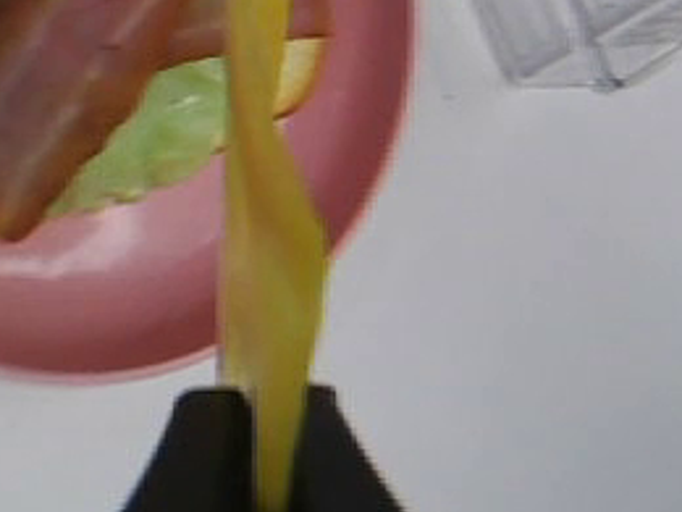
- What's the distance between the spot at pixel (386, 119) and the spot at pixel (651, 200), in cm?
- 13.9 centimeters
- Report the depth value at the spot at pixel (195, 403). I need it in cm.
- 11.3 centimeters
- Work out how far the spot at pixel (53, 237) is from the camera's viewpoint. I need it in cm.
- 35.2 centimeters
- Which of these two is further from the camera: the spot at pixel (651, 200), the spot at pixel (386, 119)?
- the spot at pixel (651, 200)
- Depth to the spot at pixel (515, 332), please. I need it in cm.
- 45.0 centimeters
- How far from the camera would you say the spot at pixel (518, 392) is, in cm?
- 45.0 centimeters
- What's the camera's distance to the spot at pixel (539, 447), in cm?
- 45.5 centimeters
